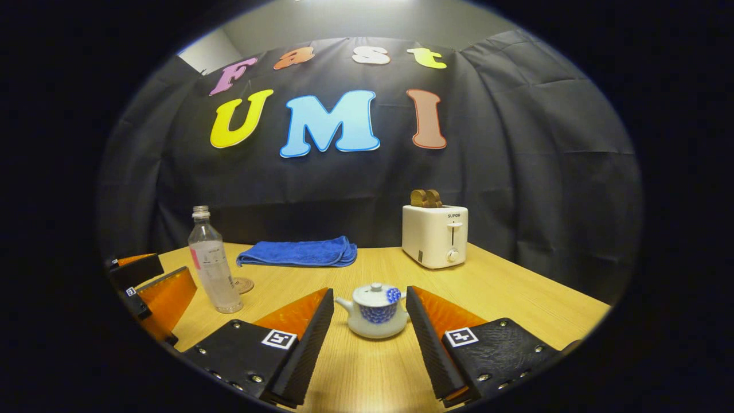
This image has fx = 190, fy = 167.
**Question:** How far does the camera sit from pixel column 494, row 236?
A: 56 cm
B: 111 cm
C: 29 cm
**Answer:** A

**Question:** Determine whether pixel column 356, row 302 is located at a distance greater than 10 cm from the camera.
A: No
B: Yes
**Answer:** B

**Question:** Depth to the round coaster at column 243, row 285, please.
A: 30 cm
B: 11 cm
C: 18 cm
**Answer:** A

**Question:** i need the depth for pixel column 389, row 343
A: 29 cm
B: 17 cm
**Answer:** B

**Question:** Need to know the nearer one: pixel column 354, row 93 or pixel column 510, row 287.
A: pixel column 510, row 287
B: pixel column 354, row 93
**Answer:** A

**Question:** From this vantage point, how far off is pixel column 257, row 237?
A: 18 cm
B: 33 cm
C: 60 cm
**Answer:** C

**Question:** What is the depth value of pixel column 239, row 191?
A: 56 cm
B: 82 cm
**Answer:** A

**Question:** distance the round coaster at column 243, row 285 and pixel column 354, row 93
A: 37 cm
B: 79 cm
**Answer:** B

